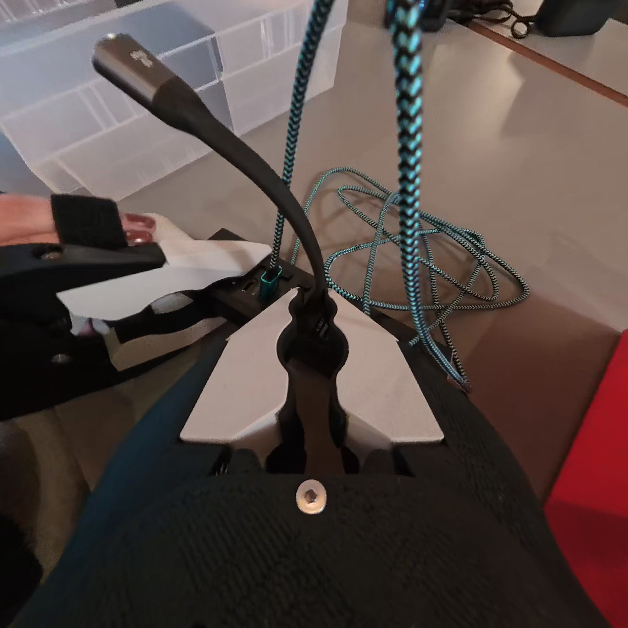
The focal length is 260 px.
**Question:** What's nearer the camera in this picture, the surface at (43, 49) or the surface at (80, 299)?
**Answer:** The surface at (80, 299).

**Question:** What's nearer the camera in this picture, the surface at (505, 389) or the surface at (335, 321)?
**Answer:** The surface at (335, 321).

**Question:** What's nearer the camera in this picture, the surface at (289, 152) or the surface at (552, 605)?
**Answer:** The surface at (552, 605).

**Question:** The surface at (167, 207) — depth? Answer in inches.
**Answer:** 8.8 inches.

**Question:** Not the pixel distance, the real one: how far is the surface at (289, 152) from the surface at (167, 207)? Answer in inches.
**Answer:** 6.2 inches.

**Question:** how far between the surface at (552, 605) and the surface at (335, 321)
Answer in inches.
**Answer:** 3.3 inches.

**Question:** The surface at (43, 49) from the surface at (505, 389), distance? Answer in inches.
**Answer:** 12.8 inches.

